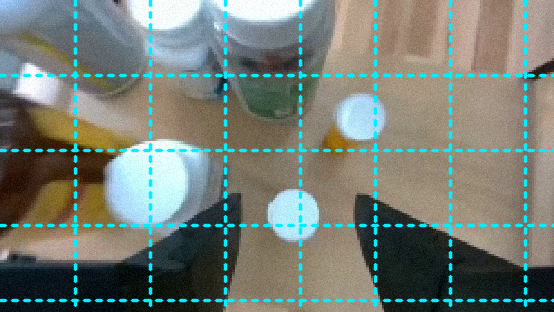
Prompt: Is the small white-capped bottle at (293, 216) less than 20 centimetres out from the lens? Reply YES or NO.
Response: YES

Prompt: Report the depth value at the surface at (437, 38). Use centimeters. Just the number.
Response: 22.4

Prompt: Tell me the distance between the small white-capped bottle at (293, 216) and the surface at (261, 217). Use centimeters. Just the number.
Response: 6.4

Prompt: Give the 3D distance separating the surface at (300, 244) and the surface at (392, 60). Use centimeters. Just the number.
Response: 15.9

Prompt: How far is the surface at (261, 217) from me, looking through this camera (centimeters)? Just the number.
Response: 20.4

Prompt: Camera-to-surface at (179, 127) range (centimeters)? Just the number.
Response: 21.7

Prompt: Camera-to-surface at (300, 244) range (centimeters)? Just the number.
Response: 20.0

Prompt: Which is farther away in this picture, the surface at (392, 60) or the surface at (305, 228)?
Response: surface at (392, 60)

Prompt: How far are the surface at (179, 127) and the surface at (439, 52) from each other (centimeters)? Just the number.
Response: 21.5

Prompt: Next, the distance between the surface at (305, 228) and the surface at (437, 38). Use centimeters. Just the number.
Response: 19.3

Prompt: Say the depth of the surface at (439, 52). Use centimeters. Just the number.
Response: 22.3

